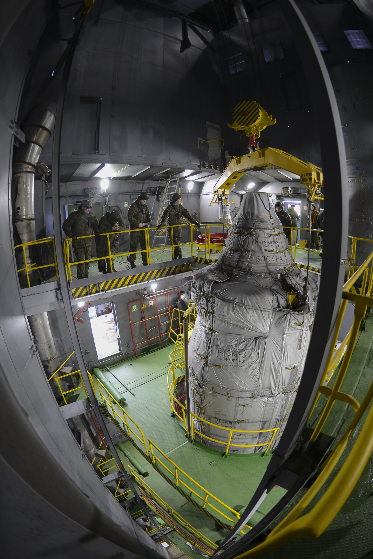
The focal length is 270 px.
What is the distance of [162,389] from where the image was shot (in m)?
9.31

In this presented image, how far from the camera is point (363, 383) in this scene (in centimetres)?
241

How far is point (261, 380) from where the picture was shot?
5.62 meters

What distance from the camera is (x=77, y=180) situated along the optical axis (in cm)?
946

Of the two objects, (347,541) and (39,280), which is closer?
(347,541)

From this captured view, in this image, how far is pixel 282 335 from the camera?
5.37 m

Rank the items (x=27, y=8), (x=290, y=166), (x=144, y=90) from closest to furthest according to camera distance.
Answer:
(x=27, y=8) → (x=290, y=166) → (x=144, y=90)

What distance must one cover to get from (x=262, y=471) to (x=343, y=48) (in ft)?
27.1

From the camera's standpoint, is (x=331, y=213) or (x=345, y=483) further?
(x=331, y=213)

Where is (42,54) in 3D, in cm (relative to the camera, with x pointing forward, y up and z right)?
(226, 186, -119)

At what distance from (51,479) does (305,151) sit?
12.3 metres

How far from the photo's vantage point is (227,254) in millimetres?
5949

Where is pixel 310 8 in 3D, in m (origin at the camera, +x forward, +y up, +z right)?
(5.88, 5.84, 2.67)

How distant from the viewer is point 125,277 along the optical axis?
8.69 m

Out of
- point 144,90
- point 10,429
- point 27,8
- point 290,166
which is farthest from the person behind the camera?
point 144,90

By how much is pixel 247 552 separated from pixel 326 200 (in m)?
1.77

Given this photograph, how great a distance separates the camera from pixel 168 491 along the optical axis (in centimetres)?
653

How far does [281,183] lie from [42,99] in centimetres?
1276

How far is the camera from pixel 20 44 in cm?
141

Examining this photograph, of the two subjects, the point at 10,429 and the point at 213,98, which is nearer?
the point at 10,429

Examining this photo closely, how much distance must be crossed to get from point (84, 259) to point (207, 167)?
6.30 metres

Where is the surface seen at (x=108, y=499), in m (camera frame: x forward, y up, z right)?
(1.94, -1.57, -0.56)

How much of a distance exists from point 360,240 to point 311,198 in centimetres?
229
